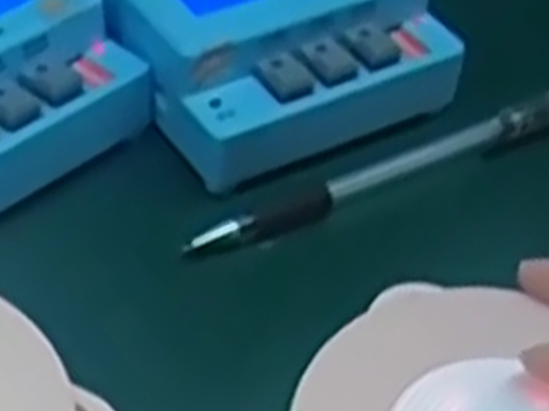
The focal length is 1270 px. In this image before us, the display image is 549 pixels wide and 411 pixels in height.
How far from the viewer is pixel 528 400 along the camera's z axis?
0.302 meters

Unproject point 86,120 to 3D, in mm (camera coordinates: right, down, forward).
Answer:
(-61, -28, 411)

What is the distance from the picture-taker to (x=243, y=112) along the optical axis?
15.98 inches

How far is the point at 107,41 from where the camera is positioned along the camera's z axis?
1.391 ft

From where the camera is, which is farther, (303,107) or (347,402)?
(303,107)

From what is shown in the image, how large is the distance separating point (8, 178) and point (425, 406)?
0.161 m

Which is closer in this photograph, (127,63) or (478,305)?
(478,305)

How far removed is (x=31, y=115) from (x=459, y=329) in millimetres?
151

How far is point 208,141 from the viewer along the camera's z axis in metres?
0.404

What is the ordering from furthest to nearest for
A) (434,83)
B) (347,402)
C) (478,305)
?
(434,83), (478,305), (347,402)

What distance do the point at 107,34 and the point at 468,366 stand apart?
0.602 ft

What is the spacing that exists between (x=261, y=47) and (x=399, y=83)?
0.051 m

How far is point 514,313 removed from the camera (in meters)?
0.329

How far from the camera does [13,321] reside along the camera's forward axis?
308 millimetres

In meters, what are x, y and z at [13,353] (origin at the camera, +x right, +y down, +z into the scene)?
(-0.063, 0.036, 0.303)

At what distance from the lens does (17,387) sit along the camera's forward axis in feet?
0.972

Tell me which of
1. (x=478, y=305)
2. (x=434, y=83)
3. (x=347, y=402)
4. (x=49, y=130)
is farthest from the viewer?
(x=434, y=83)

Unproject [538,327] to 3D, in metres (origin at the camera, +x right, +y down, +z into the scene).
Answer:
(0.067, 0.031, 0.327)

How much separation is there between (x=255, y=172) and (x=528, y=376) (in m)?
0.139

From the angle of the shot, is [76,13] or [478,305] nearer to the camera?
[478,305]

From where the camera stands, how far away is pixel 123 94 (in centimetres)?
41.7

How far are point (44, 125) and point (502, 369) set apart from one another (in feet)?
0.549

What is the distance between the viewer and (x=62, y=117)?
0.398 m
